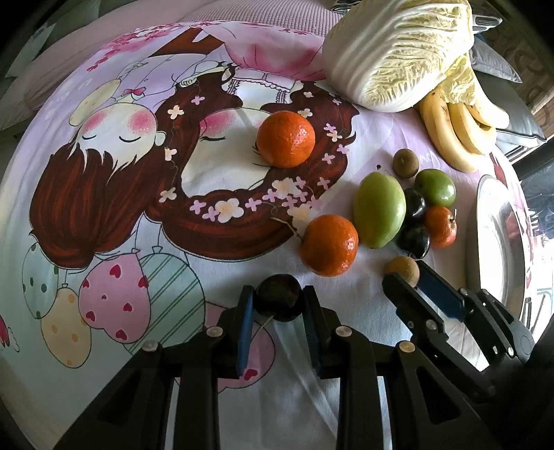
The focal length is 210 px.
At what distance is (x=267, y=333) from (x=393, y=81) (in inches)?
8.71

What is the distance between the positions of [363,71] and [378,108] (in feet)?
0.167

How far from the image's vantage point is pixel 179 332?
11.1 cm

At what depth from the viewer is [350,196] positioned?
5.98 inches

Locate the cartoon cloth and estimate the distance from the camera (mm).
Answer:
(114,194), 120 mm

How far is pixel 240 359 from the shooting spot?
7.1cm

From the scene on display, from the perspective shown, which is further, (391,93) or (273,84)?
(273,84)

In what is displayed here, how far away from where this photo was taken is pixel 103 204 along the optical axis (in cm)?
11.6

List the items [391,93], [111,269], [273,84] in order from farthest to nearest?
[273,84] > [391,93] > [111,269]

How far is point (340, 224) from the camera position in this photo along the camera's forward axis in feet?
0.377

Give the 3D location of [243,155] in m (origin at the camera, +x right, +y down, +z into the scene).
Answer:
(-0.024, -0.060, 0.147)

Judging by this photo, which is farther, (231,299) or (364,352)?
(231,299)

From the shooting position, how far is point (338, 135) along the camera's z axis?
16.4 cm

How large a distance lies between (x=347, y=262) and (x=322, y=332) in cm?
4.9

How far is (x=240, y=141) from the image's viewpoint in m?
0.148

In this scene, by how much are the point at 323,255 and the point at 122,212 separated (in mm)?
136

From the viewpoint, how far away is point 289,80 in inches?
6.73

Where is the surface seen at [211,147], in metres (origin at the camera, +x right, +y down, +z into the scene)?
(-0.048, -0.068, 0.143)
